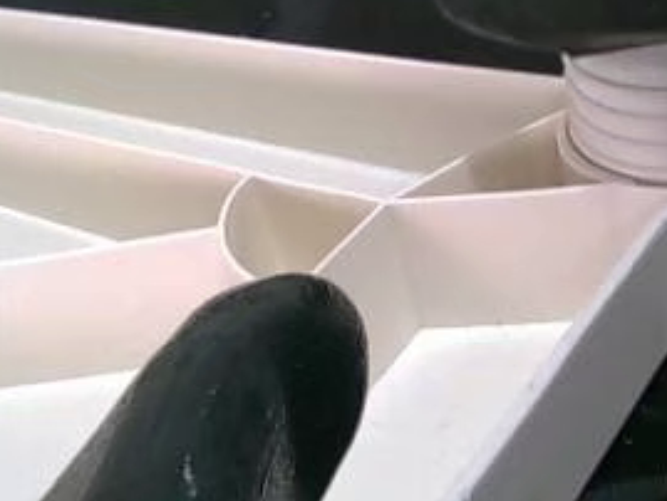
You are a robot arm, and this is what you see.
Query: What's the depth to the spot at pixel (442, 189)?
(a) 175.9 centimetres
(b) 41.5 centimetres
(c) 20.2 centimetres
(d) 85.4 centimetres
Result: c
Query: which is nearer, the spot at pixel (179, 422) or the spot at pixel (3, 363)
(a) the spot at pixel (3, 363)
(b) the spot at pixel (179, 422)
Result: b
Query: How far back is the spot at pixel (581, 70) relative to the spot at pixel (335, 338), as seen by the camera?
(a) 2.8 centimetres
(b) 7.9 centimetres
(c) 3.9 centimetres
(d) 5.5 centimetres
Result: b
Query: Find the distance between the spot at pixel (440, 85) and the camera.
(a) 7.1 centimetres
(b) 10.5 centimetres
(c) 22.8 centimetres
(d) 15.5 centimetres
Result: c
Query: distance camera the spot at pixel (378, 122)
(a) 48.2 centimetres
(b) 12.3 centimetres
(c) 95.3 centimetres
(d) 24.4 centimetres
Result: d
